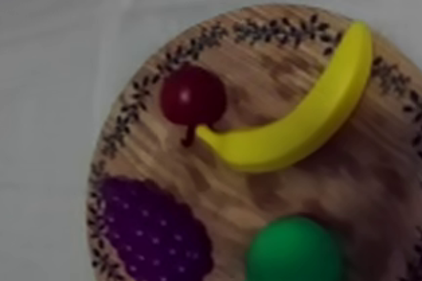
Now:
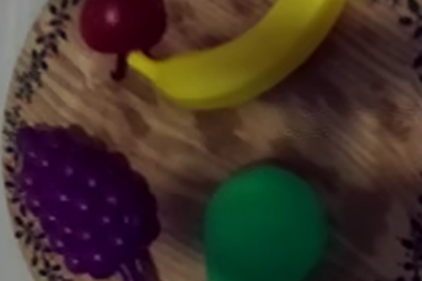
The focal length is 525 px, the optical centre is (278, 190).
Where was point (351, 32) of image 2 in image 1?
[366, 117]
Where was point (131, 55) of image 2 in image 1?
[198, 127]
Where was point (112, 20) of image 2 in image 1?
[185, 99]
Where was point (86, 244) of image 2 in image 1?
[155, 269]
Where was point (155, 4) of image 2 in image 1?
[218, 89]
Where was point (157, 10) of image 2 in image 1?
[220, 93]
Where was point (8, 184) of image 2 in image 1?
[90, 223]
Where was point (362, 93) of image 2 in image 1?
[373, 164]
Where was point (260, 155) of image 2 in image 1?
[294, 210]
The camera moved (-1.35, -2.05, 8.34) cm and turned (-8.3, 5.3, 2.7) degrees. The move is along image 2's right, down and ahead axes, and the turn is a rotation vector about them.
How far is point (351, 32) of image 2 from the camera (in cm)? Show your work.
In image 1: (366, 117)
Lens distortion: too large to triangulate
Estimated depth ~ 26.8 cm
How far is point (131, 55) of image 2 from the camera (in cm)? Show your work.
In image 1: (198, 127)
Lens distortion: too large to triangulate
Estimated depth ~ 28.6 cm
